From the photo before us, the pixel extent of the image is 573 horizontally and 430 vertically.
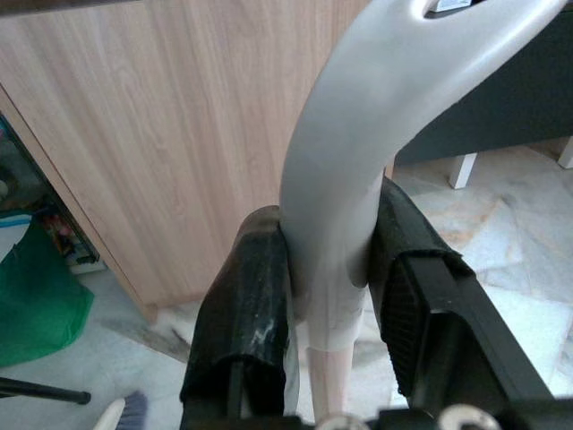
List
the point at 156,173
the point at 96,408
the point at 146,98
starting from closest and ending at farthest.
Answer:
1. the point at 146,98
2. the point at 156,173
3. the point at 96,408

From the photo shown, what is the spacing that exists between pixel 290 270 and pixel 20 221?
0.95 meters

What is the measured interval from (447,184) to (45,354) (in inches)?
46.86

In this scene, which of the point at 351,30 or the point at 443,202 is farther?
the point at 443,202

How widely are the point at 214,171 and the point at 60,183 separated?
0.782 ft

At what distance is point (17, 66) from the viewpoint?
1.453 ft

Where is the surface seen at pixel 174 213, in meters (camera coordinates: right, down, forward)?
(-0.205, 0.009, 0.655)

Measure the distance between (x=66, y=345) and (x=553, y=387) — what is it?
105.0 centimetres

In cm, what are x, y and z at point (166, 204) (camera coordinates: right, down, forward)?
(-21.3, -0.7, 63.7)

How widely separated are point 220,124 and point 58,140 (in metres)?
0.23

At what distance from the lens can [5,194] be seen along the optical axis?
0.93 meters

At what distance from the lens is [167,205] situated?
2.097 feet

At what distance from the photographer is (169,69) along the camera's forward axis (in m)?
0.48

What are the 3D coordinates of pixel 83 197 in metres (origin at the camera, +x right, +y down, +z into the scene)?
(-0.334, -0.018, 0.592)

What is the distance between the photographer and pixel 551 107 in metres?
0.87

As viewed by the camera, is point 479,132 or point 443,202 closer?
point 479,132

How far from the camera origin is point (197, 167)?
0.60 m

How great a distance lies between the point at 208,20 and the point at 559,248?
3.325ft

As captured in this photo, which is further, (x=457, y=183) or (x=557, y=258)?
(x=457, y=183)

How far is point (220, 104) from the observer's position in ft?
1.73

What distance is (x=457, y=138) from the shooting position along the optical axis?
2.854ft

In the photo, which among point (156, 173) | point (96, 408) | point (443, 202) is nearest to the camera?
point (156, 173)

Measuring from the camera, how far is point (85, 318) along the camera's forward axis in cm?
87.8
